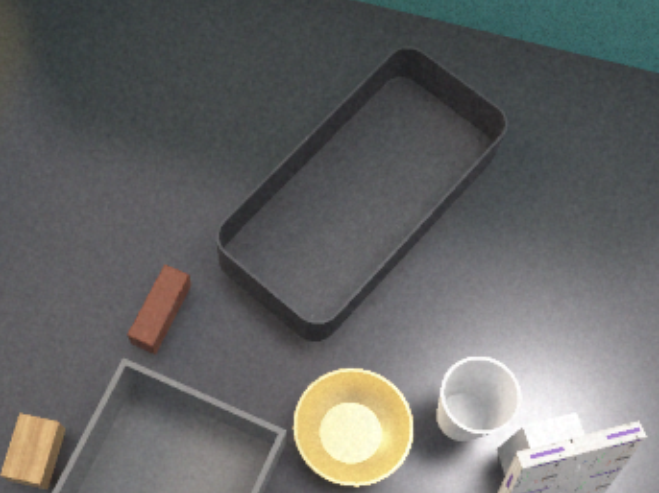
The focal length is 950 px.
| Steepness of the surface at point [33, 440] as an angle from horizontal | 0° |
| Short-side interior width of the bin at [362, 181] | 15.6 cm |
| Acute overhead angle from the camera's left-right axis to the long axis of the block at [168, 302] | 67° |
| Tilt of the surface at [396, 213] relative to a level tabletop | 0° |
